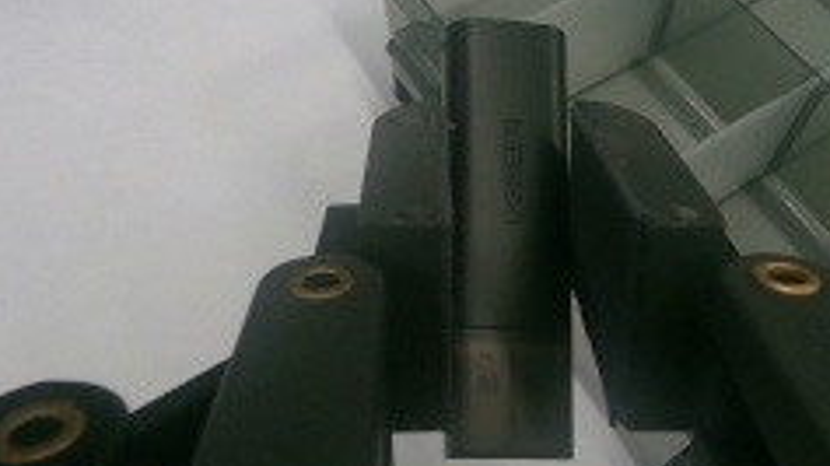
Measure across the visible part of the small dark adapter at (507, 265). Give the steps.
Actual size ≈ 6.5 cm
Edges: (505, 22), (509, 456)
Size in pixels = sqrt((509 - 505)^2 + (456 - 22)^2) = 434 px
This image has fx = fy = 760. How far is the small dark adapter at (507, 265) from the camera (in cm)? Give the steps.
Distance = focal length * actual size / size in pixels = 760 * 6.5 / 434 = 11.4 cm
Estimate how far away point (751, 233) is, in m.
0.196
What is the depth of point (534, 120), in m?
0.113
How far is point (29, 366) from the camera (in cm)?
18.2
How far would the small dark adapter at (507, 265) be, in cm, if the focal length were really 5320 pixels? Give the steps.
Distance = focal length * actual size / size in pixels = 5320 * 6.5 / 434 = 79.7 cm
